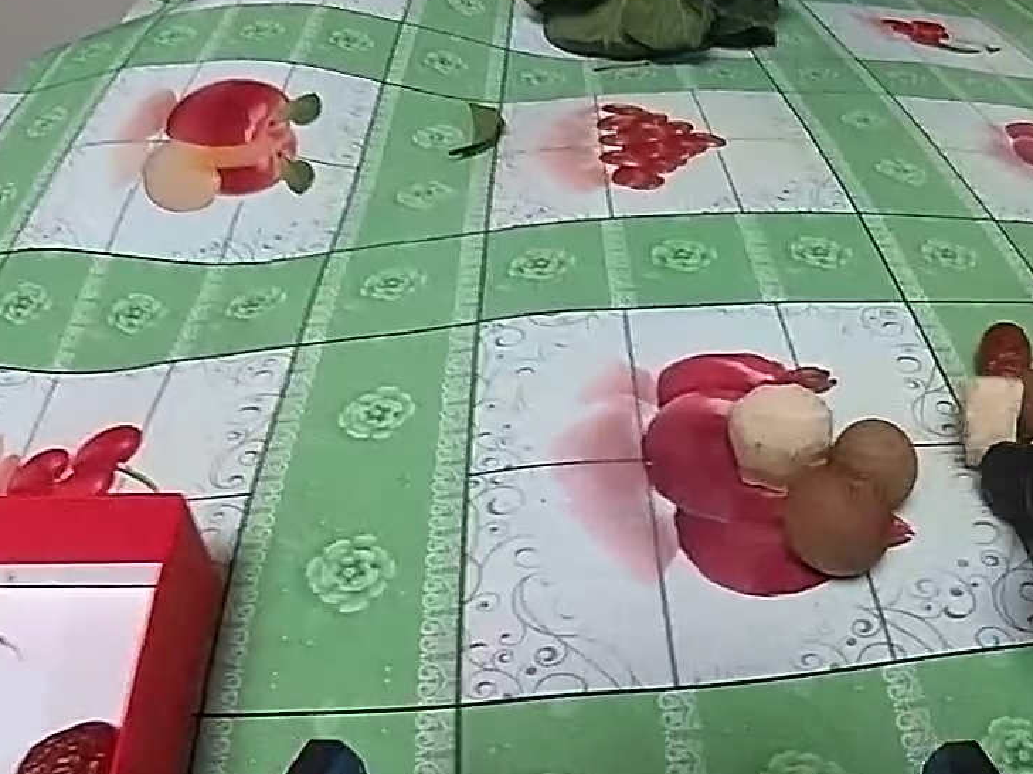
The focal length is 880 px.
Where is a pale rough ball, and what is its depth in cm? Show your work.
Location: (782, 425)
Edges: (737, 464), (819, 396)
Apparent size = √((819 - 737)² + (464 - 396)²) = 107 px
Physical size ≈ 2.7 cm
Distance = focal length × physical size / apparent size = 880 × 2.7 / 107 = 22.2 cm
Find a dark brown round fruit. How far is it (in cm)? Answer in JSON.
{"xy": [67, 771], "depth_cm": 13.9}
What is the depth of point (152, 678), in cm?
14.9
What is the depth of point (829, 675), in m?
0.184
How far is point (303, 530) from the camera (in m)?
0.211
